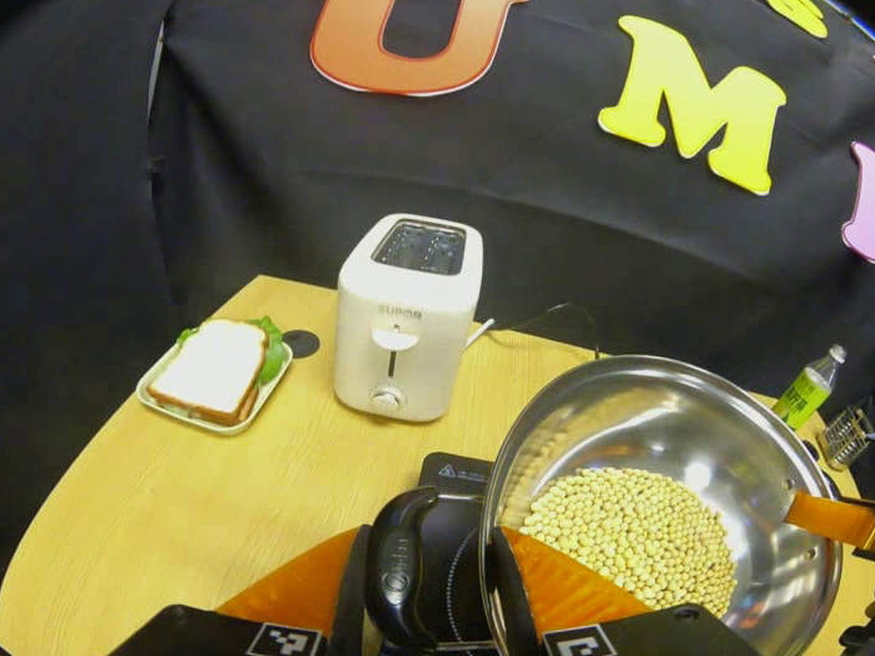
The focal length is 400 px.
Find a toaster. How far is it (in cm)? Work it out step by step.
Location: (407, 318)
Opposite edges: (337, 304), (472, 329)
Apparent size = √((472 - 337)² + (329 - 304)²) = 137 px
True size ≈ 11.0 cm
Depth = focal length × true size / apparent size = 400 × 11.0 / 137 = 32.1 cm
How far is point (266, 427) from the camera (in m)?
0.339
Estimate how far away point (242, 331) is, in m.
0.379
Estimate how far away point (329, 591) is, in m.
0.090
